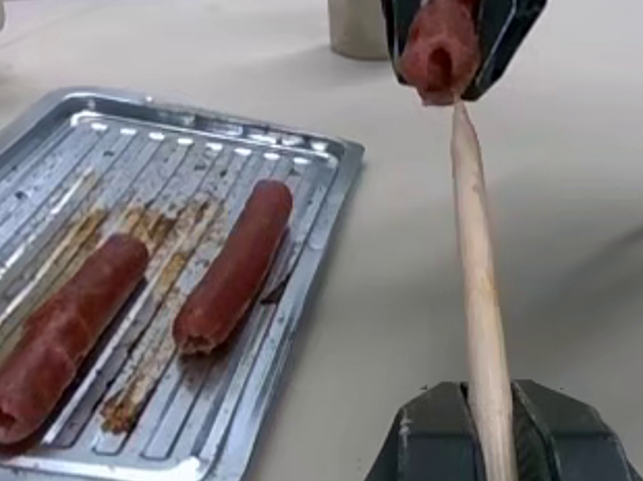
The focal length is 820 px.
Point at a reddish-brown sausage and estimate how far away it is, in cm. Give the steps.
Position in the image: (442, 54)
Endpoints: (407, 43), (478, 43)
Apparent size = 478 - 407 = 71 px
Physical size ≈ 1.3 cm
Depth = focal length * physical size / apparent size = 820 * 1.3 / 71 = 15.0 cm
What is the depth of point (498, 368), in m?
0.097
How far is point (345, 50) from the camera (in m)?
0.475
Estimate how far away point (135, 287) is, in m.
0.262
